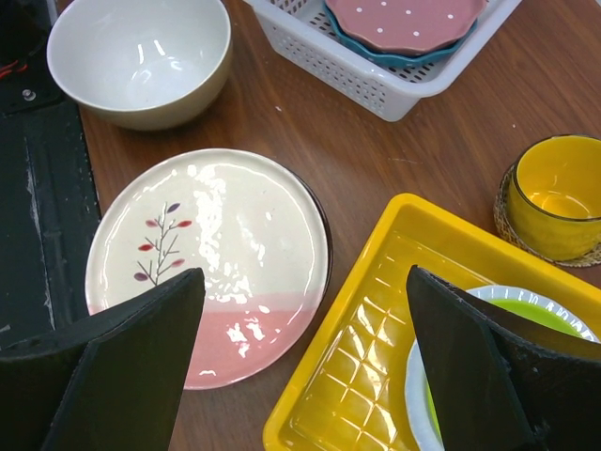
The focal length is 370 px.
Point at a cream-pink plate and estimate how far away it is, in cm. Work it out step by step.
Location: (404, 27)
Edge pixels: (341, 27), (470, 27)
Size in pixels = 470 - 341 = 129 px
Real size ~ 15.2 cm
Depth = focal length * real size / size in pixels = 370 * 15.2 / 129 = 43.6 cm
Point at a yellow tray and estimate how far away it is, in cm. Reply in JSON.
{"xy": [341, 403], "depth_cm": 33.4}
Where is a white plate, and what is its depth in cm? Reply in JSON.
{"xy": [223, 211], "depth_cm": 33.1}
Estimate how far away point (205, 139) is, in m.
0.431
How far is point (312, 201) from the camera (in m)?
0.321
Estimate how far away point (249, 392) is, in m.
0.339
